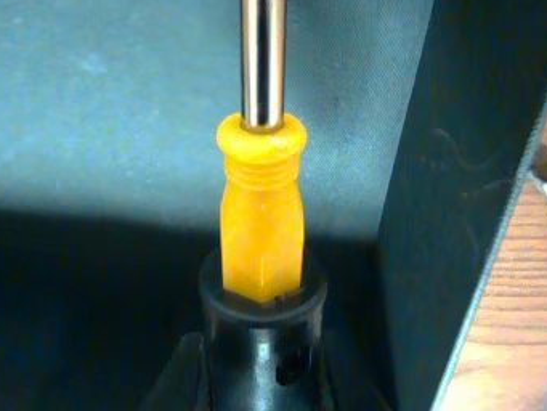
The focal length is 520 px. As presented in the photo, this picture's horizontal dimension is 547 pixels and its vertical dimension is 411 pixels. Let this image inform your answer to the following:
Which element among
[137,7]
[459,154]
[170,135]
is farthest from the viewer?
[170,135]

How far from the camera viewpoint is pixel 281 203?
7.2 cm

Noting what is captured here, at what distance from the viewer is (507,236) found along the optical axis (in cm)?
21.8

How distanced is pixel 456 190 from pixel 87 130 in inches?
4.89

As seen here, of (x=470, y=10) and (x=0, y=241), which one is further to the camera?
(x=0, y=241)

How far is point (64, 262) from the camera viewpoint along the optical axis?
0.205m

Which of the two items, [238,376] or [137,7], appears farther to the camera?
[137,7]

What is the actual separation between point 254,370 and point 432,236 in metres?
0.097

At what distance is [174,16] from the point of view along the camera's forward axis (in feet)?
0.548

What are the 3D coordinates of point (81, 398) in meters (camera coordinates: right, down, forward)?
(-0.064, 0.064, 0.172)

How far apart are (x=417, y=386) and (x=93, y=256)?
5.01 inches

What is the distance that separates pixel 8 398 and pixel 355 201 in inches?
5.42

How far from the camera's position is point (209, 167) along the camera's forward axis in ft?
0.628

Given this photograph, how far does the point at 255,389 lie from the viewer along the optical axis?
0.253ft

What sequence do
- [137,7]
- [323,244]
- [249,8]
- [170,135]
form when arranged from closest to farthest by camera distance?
1. [249,8]
2. [137,7]
3. [170,135]
4. [323,244]

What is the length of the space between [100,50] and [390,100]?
0.101m

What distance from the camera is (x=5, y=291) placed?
0.677ft

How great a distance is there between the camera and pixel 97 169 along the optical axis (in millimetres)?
189

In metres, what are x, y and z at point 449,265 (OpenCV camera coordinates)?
(0.048, 0.016, 0.145)

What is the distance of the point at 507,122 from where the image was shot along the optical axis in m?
0.121

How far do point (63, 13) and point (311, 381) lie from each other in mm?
142

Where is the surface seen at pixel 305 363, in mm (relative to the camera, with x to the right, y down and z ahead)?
(5, 23, 79)

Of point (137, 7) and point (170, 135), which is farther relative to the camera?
point (170, 135)
